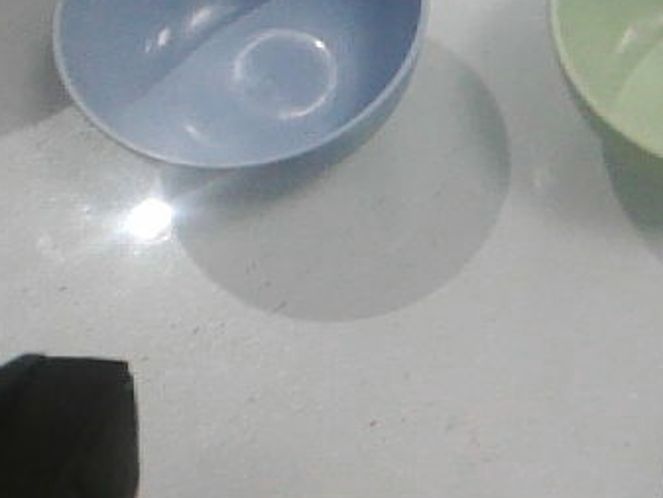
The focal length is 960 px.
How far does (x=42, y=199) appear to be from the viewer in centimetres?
39.3

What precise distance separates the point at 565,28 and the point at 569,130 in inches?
2.00

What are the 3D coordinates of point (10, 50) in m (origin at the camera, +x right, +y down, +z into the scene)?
(-0.136, -0.085, 0.427)

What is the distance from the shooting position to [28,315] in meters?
0.37

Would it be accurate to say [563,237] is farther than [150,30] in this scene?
No

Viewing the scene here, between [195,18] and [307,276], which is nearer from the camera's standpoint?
[307,276]

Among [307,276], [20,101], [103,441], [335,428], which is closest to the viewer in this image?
[103,441]

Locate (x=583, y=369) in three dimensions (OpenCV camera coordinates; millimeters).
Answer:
(88, 42, 333)

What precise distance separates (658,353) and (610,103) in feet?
0.33

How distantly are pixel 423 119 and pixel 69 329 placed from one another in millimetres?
156

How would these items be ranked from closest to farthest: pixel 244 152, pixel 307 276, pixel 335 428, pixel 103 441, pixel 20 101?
pixel 103 441, pixel 335 428, pixel 307 276, pixel 244 152, pixel 20 101

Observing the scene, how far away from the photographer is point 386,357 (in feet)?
1.13

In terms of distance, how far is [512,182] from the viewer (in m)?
0.37

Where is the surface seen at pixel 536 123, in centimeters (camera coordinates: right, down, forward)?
(8.1, -5.0, 37.4)

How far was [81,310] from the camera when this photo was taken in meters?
0.37

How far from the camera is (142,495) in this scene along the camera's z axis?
1.115 feet

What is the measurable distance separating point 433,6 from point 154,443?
20.8 centimetres

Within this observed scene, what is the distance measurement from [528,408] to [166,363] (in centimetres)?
13.1

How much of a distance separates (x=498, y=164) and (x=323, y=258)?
0.253 feet

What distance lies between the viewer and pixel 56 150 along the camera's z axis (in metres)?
0.40

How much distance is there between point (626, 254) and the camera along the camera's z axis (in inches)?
13.65

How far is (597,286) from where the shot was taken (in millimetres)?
344
